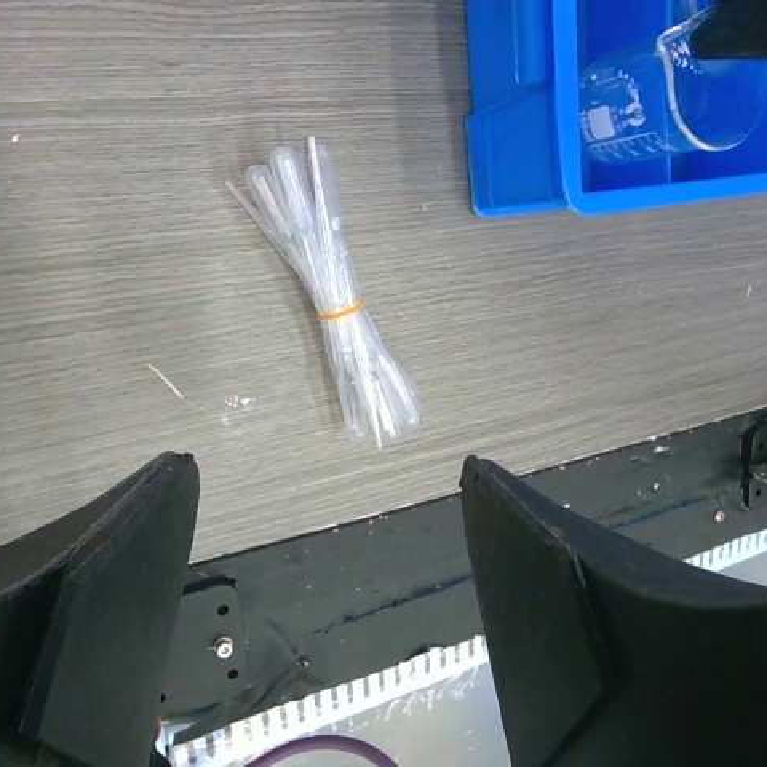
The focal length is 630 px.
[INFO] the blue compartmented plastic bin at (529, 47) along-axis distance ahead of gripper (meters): 0.22
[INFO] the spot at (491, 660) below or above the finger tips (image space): below
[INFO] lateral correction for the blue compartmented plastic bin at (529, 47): right
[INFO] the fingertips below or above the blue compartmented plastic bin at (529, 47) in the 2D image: below
